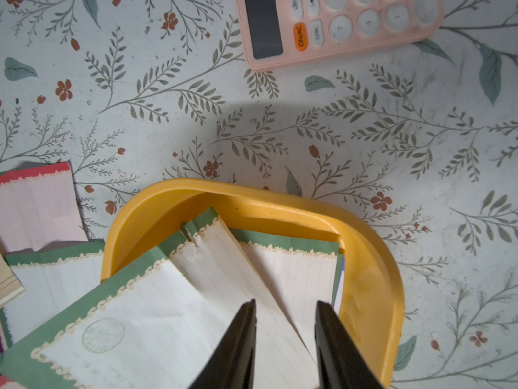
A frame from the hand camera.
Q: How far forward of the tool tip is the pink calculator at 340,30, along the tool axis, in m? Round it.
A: approx. 0.12 m
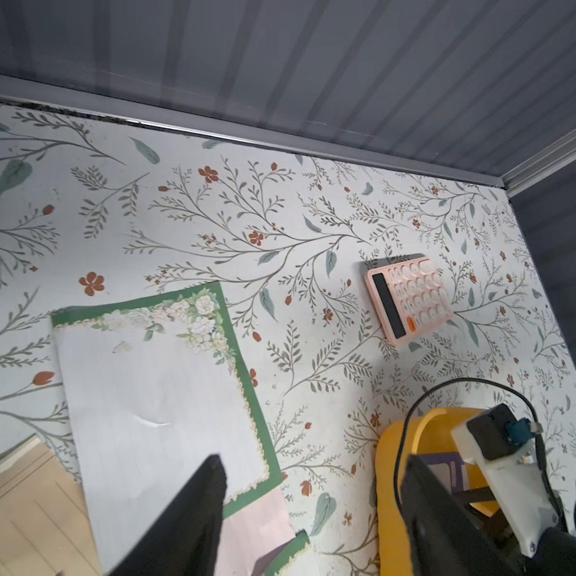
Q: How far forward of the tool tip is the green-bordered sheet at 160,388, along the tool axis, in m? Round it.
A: approx. 0.13 m
